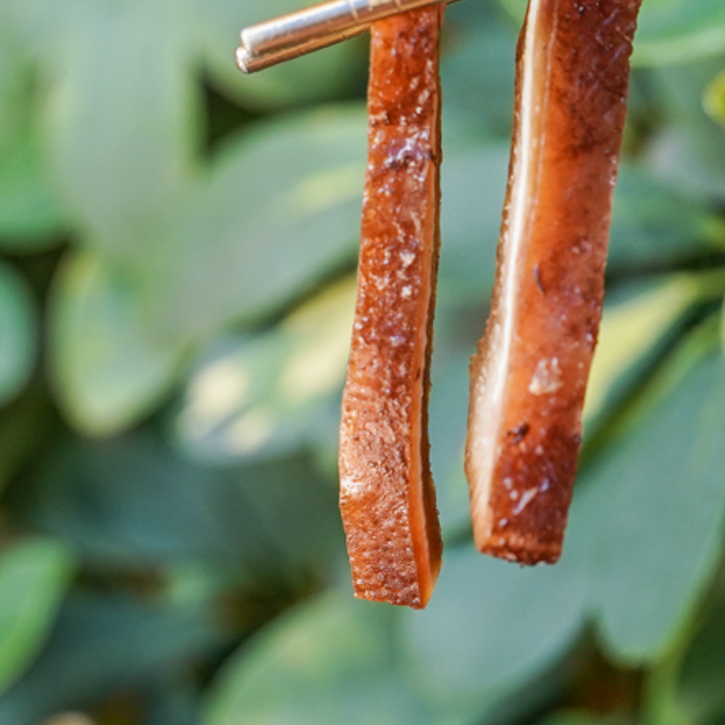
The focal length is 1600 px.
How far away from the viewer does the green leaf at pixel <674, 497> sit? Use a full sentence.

The camera's distance to the green leaf at pixel <674, 497> comes out to 299 millimetres.

